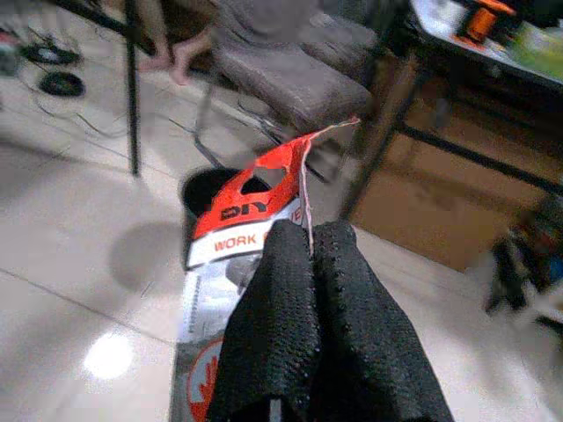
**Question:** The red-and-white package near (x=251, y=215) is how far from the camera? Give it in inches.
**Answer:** 5.5 inches

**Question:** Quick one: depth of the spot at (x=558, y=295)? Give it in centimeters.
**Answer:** 96.9 centimeters

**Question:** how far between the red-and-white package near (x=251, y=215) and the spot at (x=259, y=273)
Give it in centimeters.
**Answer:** 6.9 centimeters

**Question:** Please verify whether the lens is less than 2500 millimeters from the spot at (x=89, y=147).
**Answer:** yes

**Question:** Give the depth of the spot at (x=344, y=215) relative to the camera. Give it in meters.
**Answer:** 1.022 meters

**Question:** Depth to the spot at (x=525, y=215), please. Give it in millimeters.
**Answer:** 992 millimeters

